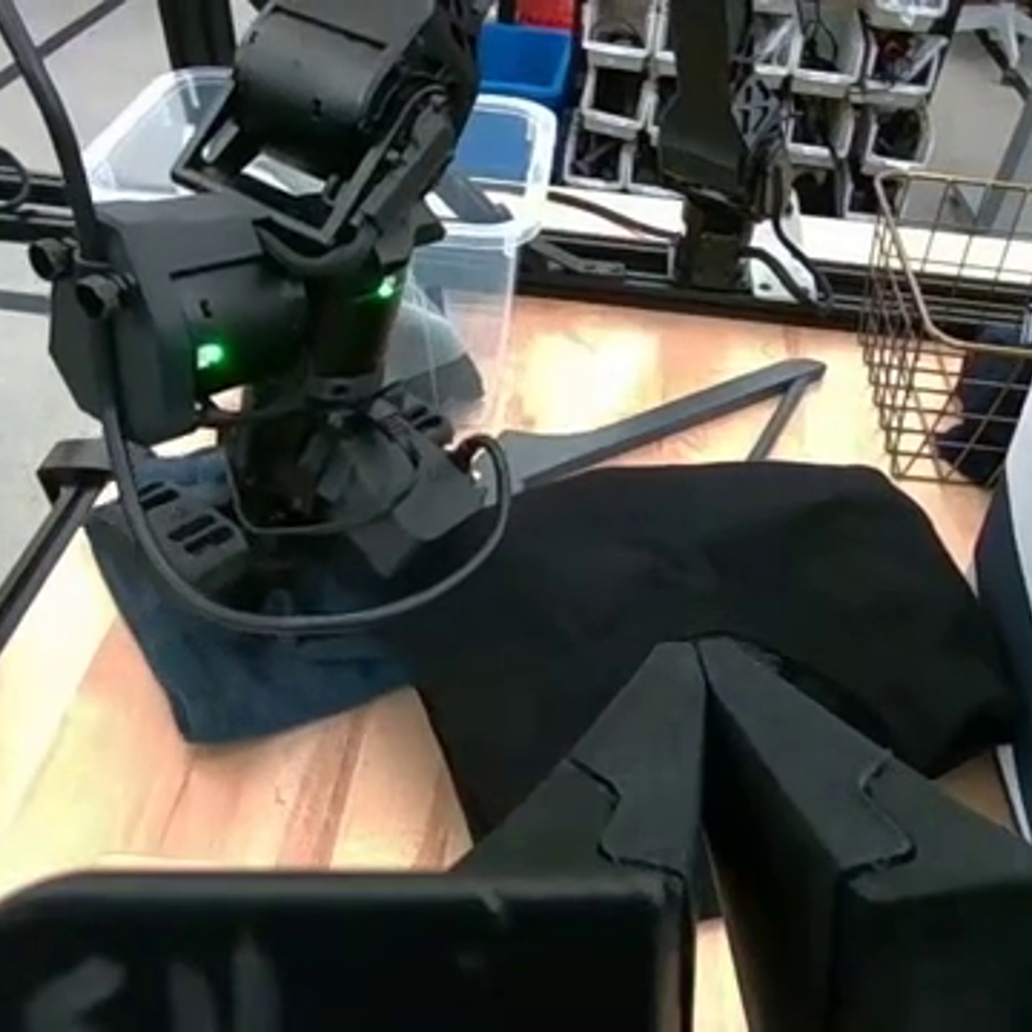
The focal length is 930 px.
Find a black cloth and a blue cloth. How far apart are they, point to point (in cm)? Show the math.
Black cloth: at (778, 557), depth ≈ 47.0 cm
Blue cloth: at (247, 686), depth ≈ 43.0 cm
Gap across the image ≈ 26.1 cm
Depth gap = 47.0 − 43.0 = 4.0 cm
Total distance = √(gap across the image² + depth gap²) = √(26.1² + 4.0²) = 26.4 cm
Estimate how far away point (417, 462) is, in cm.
41.9
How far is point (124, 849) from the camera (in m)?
0.391
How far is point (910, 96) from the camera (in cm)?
212.5
